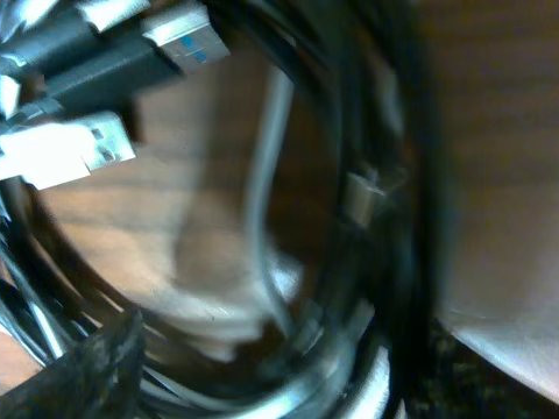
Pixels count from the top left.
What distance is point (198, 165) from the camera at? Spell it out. Four inches.
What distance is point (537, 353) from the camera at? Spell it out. Four inches.
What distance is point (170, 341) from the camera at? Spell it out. Five inches.
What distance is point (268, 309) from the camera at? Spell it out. Four inches.
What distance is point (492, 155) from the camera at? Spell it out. Three inches.
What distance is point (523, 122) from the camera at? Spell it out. Three inches.
